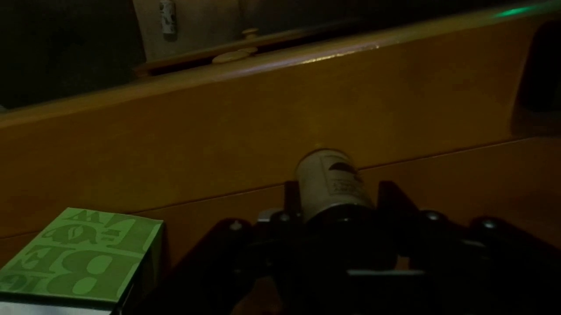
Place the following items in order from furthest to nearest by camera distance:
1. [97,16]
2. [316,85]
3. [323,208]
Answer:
1. [97,16]
2. [316,85]
3. [323,208]

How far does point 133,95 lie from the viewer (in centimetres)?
21.4

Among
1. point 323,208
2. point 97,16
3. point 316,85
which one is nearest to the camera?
point 323,208

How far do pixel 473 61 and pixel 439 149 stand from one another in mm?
62

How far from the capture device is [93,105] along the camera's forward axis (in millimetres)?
216

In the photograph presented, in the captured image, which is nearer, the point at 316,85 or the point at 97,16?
the point at 316,85

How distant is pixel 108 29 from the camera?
3.413 feet

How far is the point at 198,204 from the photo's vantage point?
9.68 inches

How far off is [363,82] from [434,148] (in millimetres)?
72

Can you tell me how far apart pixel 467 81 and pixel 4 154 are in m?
0.320

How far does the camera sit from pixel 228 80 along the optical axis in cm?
20.9

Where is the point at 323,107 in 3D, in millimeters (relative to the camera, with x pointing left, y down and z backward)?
(-27, -35, -217)

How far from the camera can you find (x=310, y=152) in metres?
0.230

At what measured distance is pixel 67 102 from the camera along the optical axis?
220 millimetres

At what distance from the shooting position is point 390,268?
0.158m

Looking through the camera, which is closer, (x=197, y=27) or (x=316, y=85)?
(x=316, y=85)

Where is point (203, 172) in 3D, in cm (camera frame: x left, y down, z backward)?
(5.8, 1.0, -23.5)

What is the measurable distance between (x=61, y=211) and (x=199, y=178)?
11.1 cm

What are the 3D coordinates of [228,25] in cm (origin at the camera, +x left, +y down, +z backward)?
(17.8, -43.8, -105.5)

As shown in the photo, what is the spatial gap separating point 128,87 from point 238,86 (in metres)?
0.075

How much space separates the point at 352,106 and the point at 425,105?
1.94 inches

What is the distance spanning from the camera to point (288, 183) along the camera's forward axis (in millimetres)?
162
